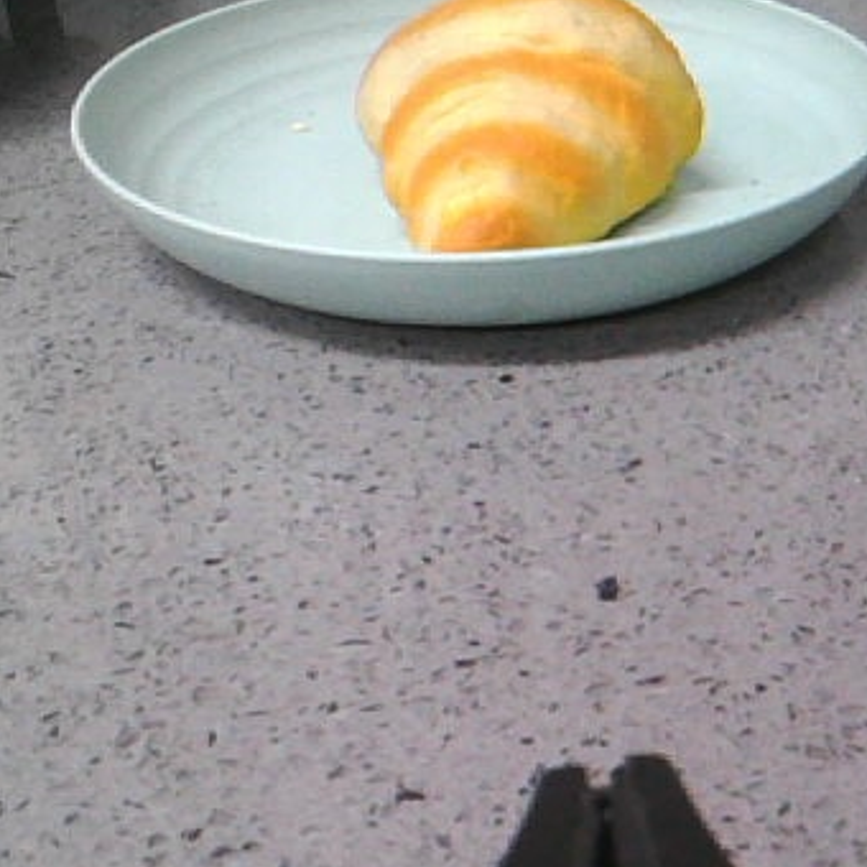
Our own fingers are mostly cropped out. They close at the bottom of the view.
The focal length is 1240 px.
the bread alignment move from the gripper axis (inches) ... 0.7 to the left / 2.3 up
